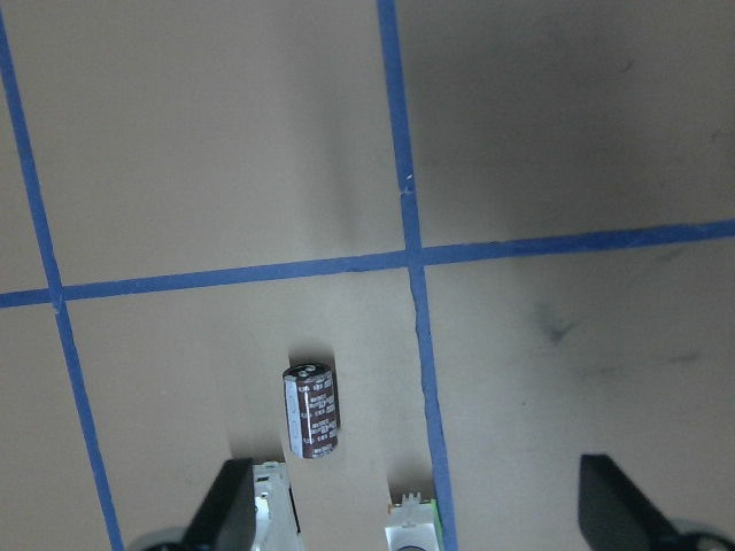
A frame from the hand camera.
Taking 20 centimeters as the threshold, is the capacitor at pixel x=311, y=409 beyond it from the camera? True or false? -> true
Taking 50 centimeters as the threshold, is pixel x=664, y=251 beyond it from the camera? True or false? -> false
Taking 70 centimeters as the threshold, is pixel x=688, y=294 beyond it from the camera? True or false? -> false
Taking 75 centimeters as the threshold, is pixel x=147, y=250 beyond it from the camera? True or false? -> false
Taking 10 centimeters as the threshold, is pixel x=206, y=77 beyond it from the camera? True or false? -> true
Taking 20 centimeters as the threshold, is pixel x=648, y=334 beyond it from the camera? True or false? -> true
